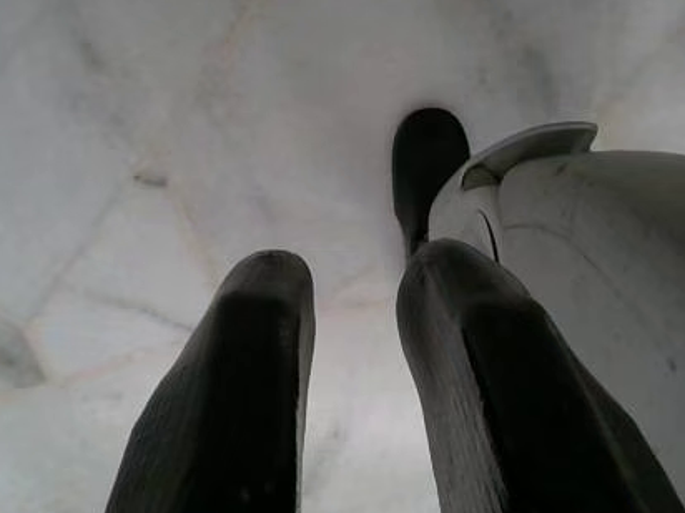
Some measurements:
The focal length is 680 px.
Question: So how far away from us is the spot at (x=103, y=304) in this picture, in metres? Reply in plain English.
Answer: Looking through the camera, the spot at (x=103, y=304) is about 0.661 metres away.

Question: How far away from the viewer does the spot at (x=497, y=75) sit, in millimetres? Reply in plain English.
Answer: The spot at (x=497, y=75) is at a depth of 613 millimetres.

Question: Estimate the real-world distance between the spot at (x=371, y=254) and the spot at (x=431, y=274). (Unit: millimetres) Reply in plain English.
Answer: Straight-line distance, the spot at (x=371, y=254) to the spot at (x=431, y=274): 556 millimetres.

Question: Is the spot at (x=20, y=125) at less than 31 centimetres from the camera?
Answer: nope

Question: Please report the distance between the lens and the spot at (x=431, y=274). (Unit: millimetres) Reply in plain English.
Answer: The estimated depth of the spot at (x=431, y=274) from the camera is 90 millimetres.

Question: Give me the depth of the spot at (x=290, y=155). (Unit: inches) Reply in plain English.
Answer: The distance from the camera to the spot at (x=290, y=155) is 24.7 inches.

